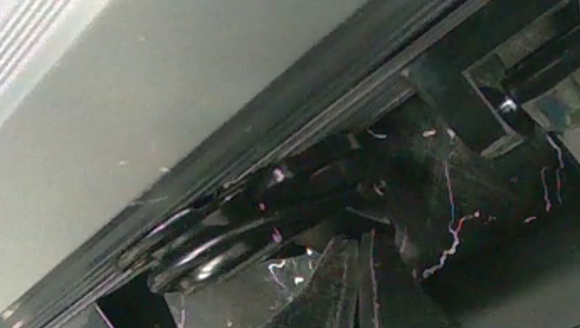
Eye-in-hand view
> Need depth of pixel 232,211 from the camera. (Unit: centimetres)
13.2 centimetres
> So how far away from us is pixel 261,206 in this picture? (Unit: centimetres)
13.4 centimetres
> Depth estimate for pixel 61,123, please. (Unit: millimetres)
74 millimetres
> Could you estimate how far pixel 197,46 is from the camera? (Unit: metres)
0.065 metres
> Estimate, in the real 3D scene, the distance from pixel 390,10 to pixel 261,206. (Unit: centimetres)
7.2 centimetres
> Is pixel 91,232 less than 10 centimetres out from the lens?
yes
